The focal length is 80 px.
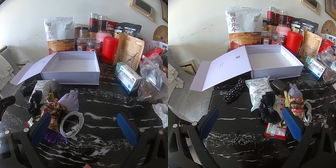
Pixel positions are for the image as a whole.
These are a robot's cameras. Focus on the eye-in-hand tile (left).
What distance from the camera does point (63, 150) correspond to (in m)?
0.139

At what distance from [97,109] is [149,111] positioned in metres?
0.211

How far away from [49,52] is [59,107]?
449mm

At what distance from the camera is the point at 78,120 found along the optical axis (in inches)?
8.06

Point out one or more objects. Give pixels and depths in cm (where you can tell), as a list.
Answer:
- white cable (72, 124)
- cereal packet (53, 111): 16.7 cm
- plastic bag (154, 82)
- red canister (109, 49): 38.6 cm
- lilac pouch (70, 101): 21.3 cm
- medicine box (128, 77): 26.6 cm

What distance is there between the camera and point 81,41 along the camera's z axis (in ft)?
1.401

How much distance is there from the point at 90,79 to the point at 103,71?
0.126 m

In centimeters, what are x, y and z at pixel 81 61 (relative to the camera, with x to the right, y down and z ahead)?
(-1.4, -12.7, 44.7)

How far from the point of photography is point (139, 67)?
0.348m

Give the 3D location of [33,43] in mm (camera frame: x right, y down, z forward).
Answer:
(-526, -437, 633)

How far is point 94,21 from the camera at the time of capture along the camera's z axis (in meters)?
0.438

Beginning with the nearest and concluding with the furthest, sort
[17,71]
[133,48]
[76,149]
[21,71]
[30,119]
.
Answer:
[76,149], [30,119], [133,48], [21,71], [17,71]

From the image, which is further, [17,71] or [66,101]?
[17,71]

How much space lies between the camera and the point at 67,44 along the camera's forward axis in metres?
0.424

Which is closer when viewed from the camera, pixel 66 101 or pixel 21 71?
pixel 66 101

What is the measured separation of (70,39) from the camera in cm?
41.1

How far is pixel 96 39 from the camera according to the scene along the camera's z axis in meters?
0.461

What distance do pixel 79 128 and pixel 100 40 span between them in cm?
48.3
